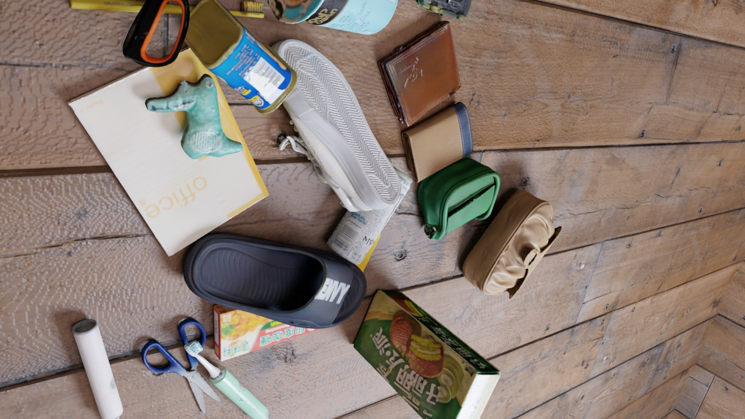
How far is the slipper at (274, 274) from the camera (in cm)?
69.8
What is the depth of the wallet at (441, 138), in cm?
82.0
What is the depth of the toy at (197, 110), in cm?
57.3
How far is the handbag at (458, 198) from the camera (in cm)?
87.7
